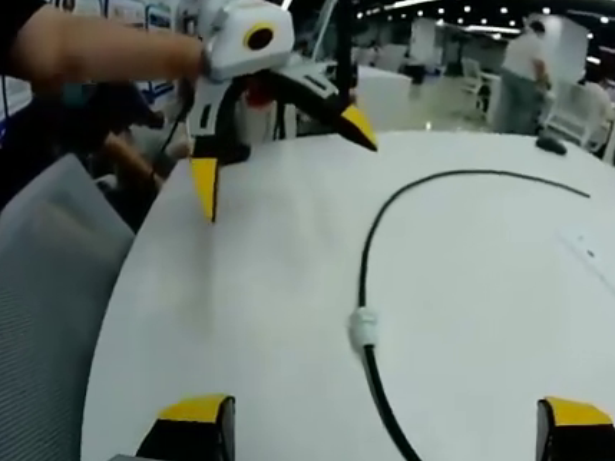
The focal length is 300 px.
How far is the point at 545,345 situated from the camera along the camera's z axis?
18.9 cm

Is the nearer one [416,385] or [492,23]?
[416,385]

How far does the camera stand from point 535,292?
24.2 cm

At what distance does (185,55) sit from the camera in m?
0.30

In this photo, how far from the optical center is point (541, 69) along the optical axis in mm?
2358

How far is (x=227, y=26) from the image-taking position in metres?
0.20

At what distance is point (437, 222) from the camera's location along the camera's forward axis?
36.1 cm

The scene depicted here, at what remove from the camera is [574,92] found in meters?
2.00

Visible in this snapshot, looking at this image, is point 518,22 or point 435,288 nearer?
point 435,288

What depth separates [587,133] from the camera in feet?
6.51

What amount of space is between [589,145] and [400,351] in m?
3.51

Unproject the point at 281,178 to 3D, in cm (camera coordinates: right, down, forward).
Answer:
(-4.5, -8.7, 50.2)

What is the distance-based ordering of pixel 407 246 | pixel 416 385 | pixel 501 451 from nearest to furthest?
pixel 501 451 < pixel 416 385 < pixel 407 246

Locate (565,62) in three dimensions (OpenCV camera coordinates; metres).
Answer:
(4.117, -3.105, 3.175)

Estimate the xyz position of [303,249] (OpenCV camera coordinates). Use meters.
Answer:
(-0.005, 0.021, 0.336)

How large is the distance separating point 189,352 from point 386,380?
164 mm

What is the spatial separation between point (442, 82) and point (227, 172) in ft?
17.71

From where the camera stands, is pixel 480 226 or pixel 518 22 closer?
pixel 480 226

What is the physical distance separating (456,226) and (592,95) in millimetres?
3226

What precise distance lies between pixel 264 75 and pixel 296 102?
0.04m

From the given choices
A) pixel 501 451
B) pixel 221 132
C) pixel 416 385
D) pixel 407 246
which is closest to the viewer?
pixel 501 451

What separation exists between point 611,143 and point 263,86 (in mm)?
3922

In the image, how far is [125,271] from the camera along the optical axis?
0.34m
